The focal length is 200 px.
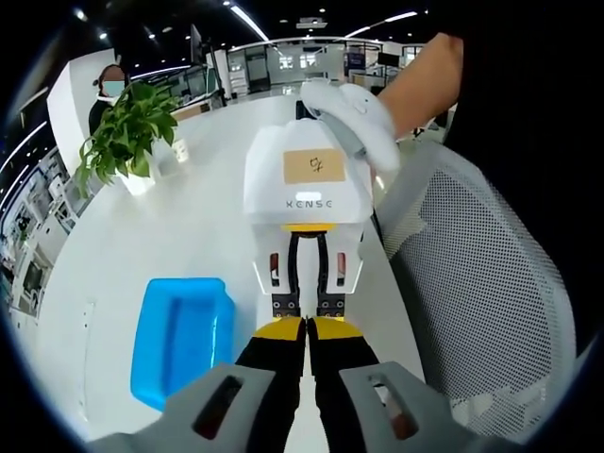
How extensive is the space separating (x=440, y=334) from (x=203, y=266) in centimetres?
34.6

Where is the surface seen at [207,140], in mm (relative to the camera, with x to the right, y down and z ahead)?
(-416, -368, 714)

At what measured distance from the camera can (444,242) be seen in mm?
207

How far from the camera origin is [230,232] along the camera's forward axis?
32.4 centimetres

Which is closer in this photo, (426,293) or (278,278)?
(278,278)

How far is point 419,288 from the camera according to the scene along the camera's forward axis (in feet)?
0.77

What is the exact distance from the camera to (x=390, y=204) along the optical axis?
0.30 metres

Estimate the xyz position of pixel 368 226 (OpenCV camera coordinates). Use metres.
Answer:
(0.101, 0.000, 0.308)

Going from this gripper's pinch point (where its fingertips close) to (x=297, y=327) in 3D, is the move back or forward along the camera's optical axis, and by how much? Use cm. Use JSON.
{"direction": "back", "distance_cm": 1.8}

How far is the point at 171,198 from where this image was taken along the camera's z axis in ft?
1.39

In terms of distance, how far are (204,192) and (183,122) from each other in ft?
4.44

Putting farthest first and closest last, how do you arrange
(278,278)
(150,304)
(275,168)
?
(150,304), (278,278), (275,168)

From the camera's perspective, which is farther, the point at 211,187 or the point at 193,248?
the point at 211,187

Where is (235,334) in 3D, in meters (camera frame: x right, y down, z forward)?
(-0.084, 0.129, 0.204)

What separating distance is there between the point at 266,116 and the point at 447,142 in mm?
868

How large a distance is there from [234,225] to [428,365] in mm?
373

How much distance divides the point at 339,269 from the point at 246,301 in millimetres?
149

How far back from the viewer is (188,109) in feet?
7.32

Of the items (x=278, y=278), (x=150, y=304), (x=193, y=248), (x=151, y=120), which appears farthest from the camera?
(x=151, y=120)

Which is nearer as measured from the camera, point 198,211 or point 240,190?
point 198,211

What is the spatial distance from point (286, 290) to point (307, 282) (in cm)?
9.2

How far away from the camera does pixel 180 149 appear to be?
55.4 cm

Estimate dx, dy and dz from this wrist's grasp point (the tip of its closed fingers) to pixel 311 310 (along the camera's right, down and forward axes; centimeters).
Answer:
(0.4, 4.1, 10.7)

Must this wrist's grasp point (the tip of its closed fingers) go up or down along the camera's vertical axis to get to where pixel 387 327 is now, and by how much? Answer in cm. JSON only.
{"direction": "down", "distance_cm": 5.8}

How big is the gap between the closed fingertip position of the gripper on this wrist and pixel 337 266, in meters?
0.05

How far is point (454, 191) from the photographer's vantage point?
7.67 inches

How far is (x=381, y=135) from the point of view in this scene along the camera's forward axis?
112 millimetres
